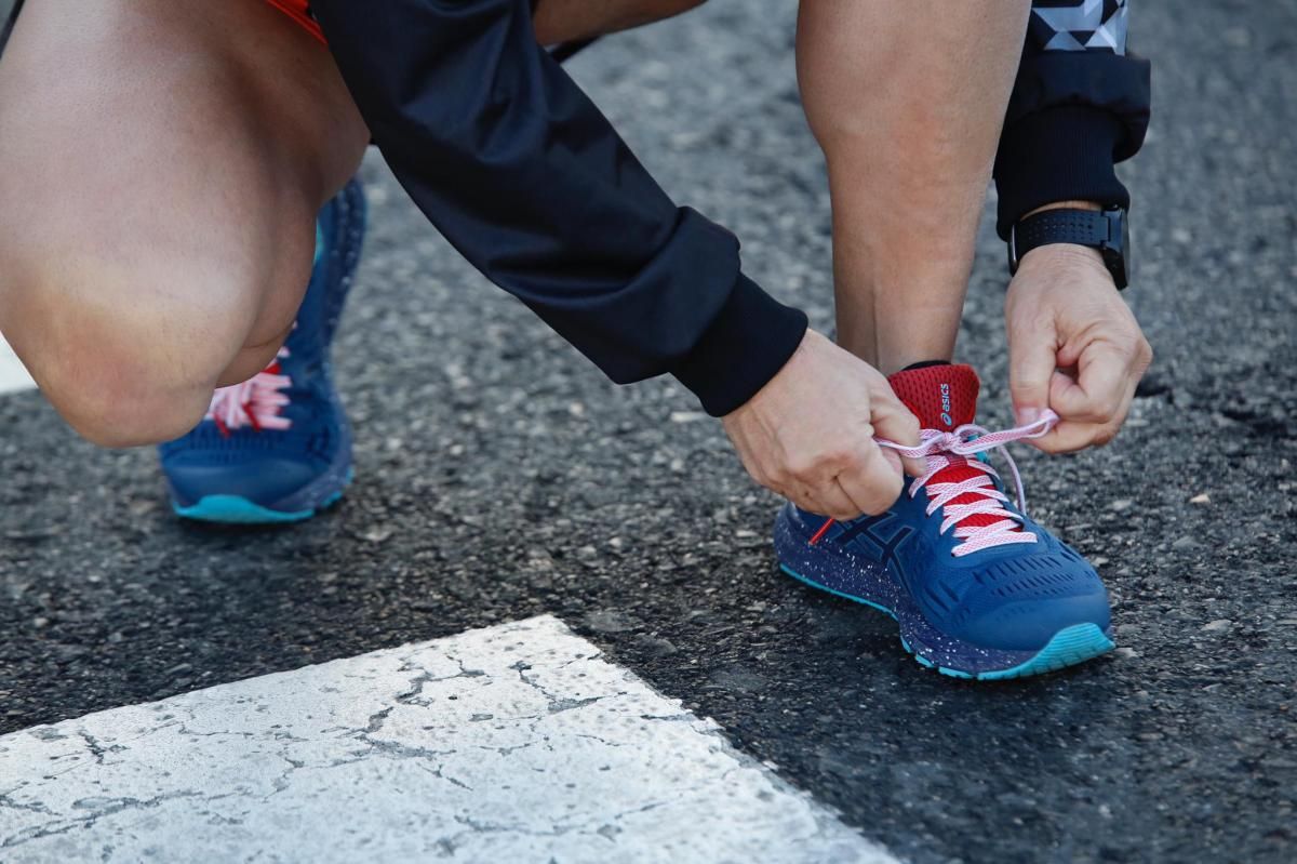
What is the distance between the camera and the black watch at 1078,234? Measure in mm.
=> Approx. 1310 mm
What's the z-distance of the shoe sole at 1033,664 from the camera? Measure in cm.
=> Approx. 122.9 cm
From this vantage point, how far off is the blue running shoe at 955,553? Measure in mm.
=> Approx. 1266 mm
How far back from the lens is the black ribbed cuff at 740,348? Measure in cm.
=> Approx. 119.2 cm
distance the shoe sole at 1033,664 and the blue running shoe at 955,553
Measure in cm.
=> Approx. 7.6 cm
